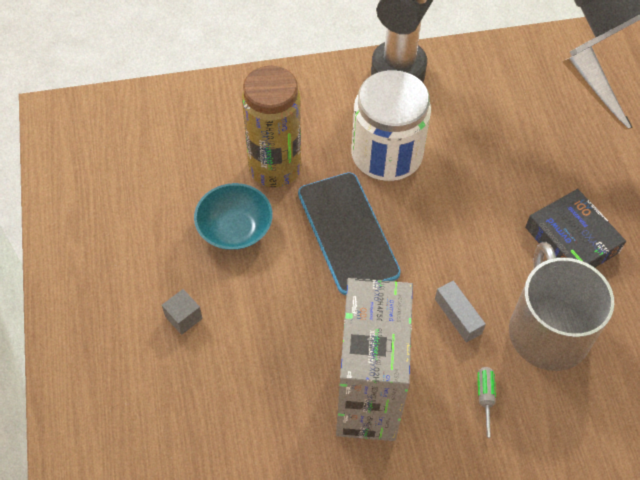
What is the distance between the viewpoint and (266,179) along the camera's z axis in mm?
1049

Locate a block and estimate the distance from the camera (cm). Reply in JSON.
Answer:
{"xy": [459, 311], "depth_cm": 95.8}

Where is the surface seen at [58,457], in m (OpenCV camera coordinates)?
(-0.260, 0.216, 0.898)

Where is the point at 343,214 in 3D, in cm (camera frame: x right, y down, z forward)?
(2.7, -2.9, 104.0)

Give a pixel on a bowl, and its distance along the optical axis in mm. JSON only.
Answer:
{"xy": [233, 216], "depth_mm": 1042}

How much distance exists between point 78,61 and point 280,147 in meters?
1.595

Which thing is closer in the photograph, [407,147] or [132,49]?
[407,147]

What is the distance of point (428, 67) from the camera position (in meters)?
1.168

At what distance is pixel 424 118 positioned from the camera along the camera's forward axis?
100.4cm

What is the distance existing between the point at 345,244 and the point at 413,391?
0.186m

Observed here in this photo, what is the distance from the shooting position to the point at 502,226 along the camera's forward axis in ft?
3.421

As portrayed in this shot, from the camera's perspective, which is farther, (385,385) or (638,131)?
(638,131)

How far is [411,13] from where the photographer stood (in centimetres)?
102.1

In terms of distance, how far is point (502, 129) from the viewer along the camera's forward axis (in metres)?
1.116

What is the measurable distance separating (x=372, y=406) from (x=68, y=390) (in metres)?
0.325

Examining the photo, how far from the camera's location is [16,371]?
1.345 m

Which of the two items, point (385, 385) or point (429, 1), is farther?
point (429, 1)

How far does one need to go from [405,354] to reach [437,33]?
1.840 meters

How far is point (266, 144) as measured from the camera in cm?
99.1
